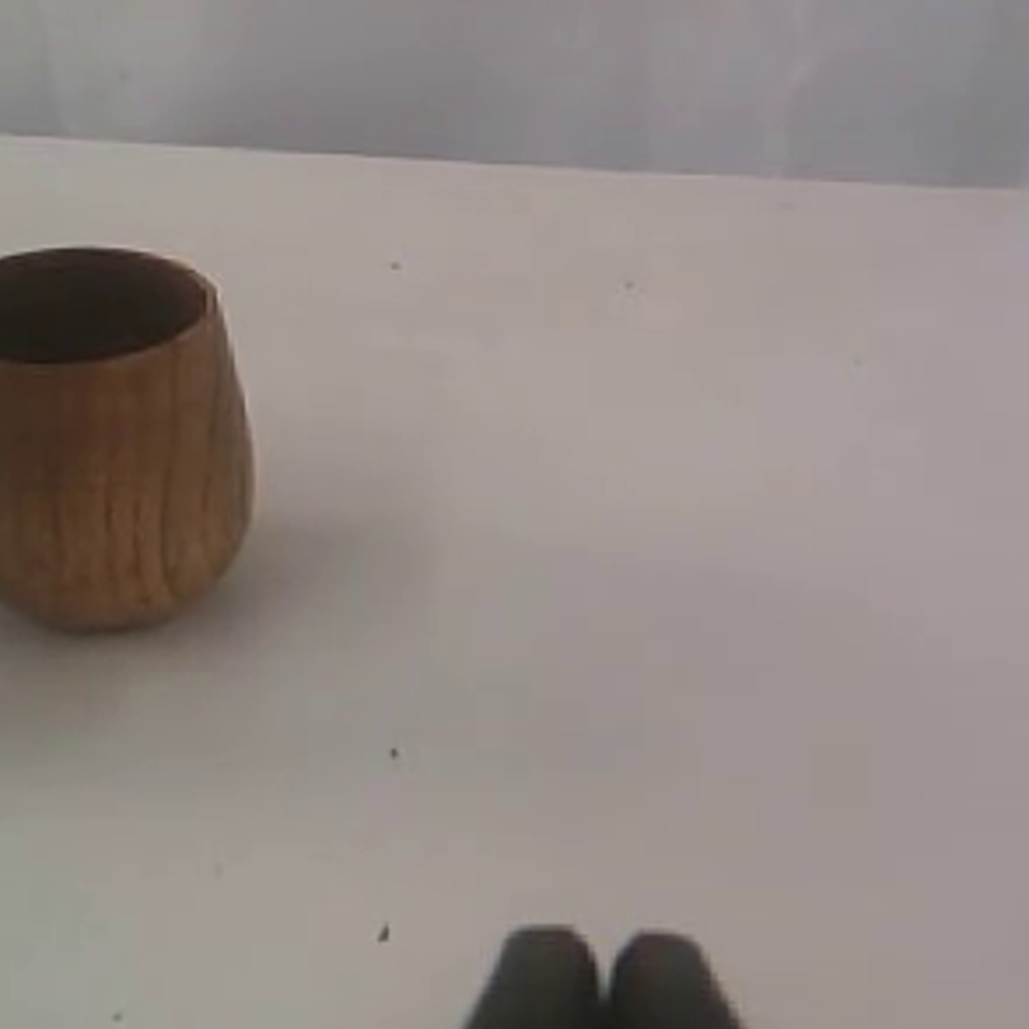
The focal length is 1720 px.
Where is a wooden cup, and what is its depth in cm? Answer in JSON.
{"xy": [85, 404], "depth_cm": 41.4}
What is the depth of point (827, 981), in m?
0.366
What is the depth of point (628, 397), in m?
0.582
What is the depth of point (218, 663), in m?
0.447
